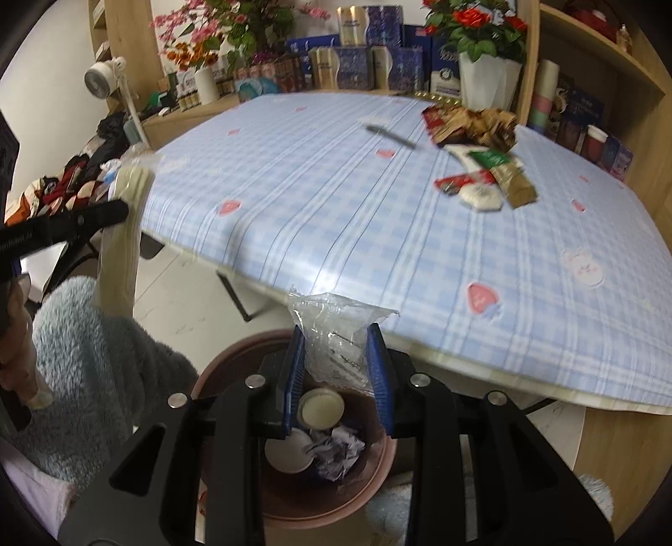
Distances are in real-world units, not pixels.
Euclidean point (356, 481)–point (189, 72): 192.5 centimeters.
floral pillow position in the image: No floral pillow visible.
